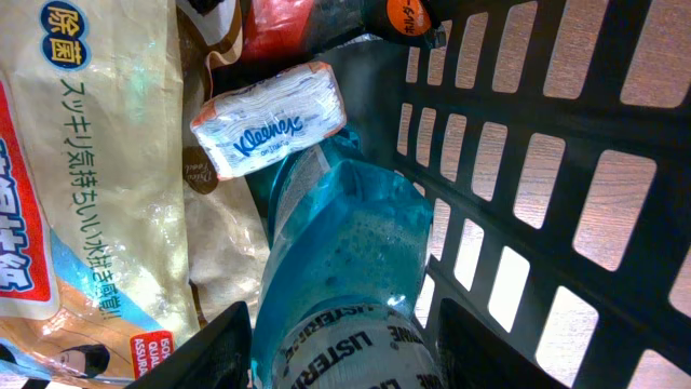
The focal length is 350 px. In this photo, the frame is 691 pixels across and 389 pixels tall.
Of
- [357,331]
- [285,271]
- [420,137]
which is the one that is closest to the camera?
[357,331]

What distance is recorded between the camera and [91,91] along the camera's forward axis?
121 mm

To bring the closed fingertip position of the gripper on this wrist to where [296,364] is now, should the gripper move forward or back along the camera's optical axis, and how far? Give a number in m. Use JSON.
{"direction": "back", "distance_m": 0.023}

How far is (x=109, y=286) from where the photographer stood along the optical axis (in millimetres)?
140

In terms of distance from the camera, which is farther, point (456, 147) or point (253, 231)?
point (253, 231)

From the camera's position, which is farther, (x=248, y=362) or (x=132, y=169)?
(x=132, y=169)

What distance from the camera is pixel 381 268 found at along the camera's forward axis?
0.313ft

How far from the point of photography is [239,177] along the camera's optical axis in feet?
0.560

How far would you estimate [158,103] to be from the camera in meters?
0.132

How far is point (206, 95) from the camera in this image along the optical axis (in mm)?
154

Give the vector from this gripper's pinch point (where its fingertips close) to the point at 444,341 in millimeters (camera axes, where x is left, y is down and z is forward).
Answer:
(-26, 4, -7)

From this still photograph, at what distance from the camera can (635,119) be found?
73 mm

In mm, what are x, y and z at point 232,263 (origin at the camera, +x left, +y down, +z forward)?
(60, 36, 184)

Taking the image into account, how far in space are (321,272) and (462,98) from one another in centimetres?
8.4

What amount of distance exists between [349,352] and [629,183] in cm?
6.9

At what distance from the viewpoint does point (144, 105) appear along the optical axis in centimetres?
13.0

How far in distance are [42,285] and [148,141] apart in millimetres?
69

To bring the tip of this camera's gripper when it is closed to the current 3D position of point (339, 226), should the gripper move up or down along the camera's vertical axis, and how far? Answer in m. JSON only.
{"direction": "up", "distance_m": 0.025}

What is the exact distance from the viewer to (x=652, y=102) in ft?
0.230

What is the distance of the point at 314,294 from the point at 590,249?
6.8cm

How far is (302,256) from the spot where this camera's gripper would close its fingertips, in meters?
0.020

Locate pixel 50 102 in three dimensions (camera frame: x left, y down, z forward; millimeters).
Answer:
(102, -32, 118)

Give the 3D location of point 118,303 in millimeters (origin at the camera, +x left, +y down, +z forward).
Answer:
(95, 45, 144)

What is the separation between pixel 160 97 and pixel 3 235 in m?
0.077

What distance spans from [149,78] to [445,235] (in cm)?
12.7

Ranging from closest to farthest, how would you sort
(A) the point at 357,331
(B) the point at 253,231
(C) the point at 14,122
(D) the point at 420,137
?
(A) the point at 357,331
(C) the point at 14,122
(D) the point at 420,137
(B) the point at 253,231

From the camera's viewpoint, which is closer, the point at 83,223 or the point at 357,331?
the point at 357,331
